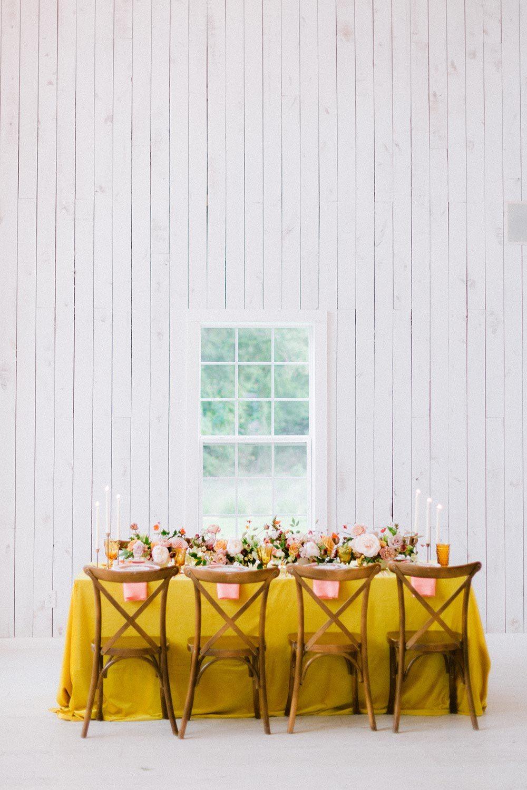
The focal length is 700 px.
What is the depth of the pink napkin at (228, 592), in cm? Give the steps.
Endpoints: (216, 591), (239, 591)
Physical size ~ 12.0 cm
Apparent size = 239 - 216 = 23 px
Depth = focal length * physical size / apparent size = 700 * 12.0 / 23 = 365.2 cm
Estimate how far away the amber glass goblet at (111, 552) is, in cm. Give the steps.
Endpoints: (111, 538), (109, 568)
Physical size ~ 16.8 cm
Apparent size = sqrt((111 - 109)**2 + (568 - 538)**2) = 30 px
Depth = focal length * physical size / apparent size = 700 * 16.8 / 30 = 392.0 cm
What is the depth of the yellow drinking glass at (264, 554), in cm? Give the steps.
Endpoints: (263, 543), (262, 568)
Physical size ~ 13.7 cm
Apparent size = sqrt((263 - 262)**2 + (568 - 543)**2) = 25 px
Depth = focal length * physical size / apparent size = 700 * 13.7 / 25 = 383.6 cm
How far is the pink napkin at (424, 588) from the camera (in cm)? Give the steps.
Endpoints: (410, 582), (436, 582)
Physical size ~ 13.9 cm
Apparent size = 436 - 410 = 26 px
Depth = focal length * physical size / apparent size = 700 * 13.9 / 26 = 374.2 cm
